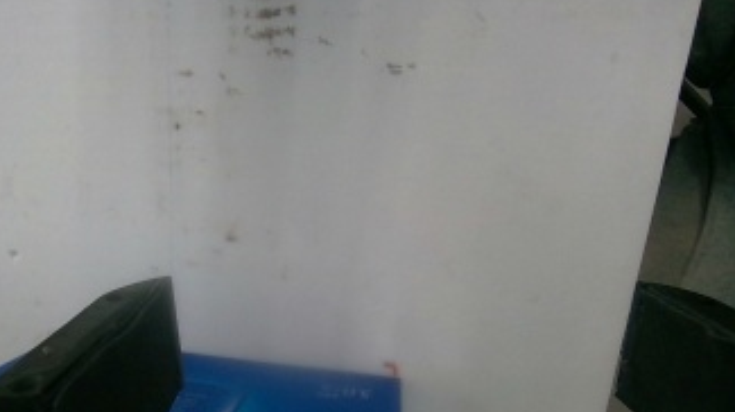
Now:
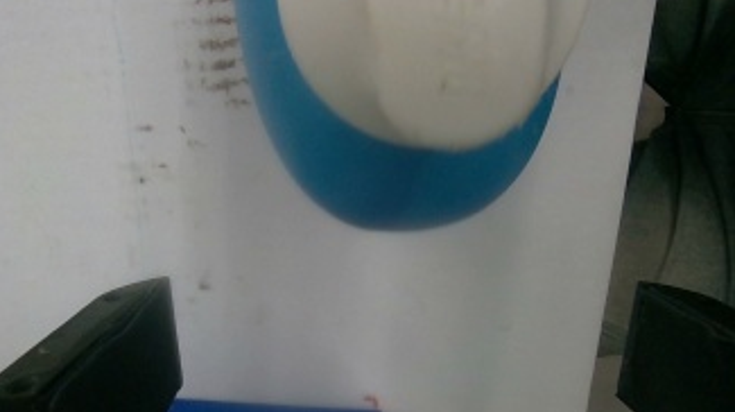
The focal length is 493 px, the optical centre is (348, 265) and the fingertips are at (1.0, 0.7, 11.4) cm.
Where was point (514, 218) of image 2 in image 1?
[550, 187]
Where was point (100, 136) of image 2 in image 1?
[140, 79]
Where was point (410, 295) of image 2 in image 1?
[438, 260]
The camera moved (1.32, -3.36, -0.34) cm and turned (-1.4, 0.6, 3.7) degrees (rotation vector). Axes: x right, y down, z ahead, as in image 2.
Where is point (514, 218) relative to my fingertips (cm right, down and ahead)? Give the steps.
In image 1: (550, 187)
Lens distortion: small
Corrected for the turn = (550, 187) rotated by (1.4, -0.6, -3.7) degrees = (539, 162)
Disparity in y = 162 - 218 = -56 px
Pixels from centre = 162 - 265 = -103 px
Depth = (focal length * move down - pixels from centre * move ahead) / disparity = (493 * (-3.36) - (-103) * (-0.34)) / (-56) = (-1656.48 - 35.02) / (-56) = -1691.5 / (-56) = 30.2 cm
Right of the camera = (x - centre x) * depth / focal length = (514 - 348) * 30.2 / 493 = 10.2 cm
Down from the camera = (y - centre y) * depth / focal length = (218 - 265) * 30.2 / 493 = -2.9 cm
Offset = (right, down, depth) - fingertips = (10.2, -2.9, 30.2) - (1.0, 0.7, 11.4) = (9.2, -3.6, 18.8) cm
Is that point where the fingertips would close? no
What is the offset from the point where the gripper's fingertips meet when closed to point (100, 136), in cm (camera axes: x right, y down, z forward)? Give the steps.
In image 1: (140, 79)
Lens distortion: small
Corrected for the turn = (140, 79) rotated by (1.4, -0.6, -3.7) degrees = (120, 78)
Disparity in y = 78 - 136 = -58 px
Pixels from centre = 78 - 265 = -187 px
Depth = (focal length * move down - pixels from centre * move ahead) / disparity = (493 * (-3.36) - (-187) * (-0.34)) / (-58) = (-1656.48 - 63.58) / (-58) = -1720.06 / (-58) = 29.7 cm
Right of the camera ~ -15.1 cm
Down from the camera ~ -7.8 cm
Offset = (right, down, depth) - fingertips = (-15.1, -7.8, 29.7) - (1.0, 0.7, 11.4) = (-16.1, -8.5, 18.3) cm
Is that point where the fingertips would close? no
